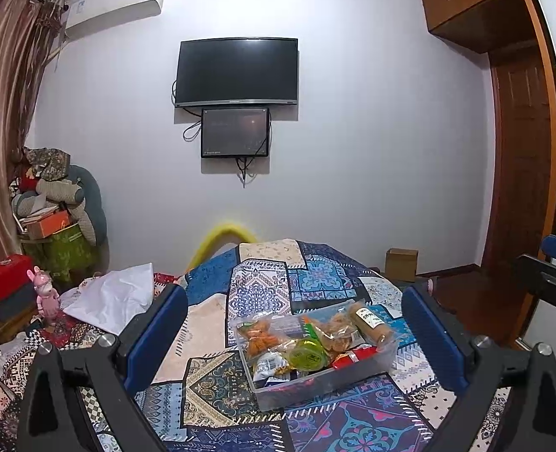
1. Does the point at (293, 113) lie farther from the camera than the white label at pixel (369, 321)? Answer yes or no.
Yes.
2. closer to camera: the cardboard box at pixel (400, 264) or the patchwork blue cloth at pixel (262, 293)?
The patchwork blue cloth.
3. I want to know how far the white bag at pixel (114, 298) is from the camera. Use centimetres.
About 84.3 cm.
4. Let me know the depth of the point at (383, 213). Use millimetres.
1678 mm or so.
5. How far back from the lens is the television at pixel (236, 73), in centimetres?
That's 129.5 cm.
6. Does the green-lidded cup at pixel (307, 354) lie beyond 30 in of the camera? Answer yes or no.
No.
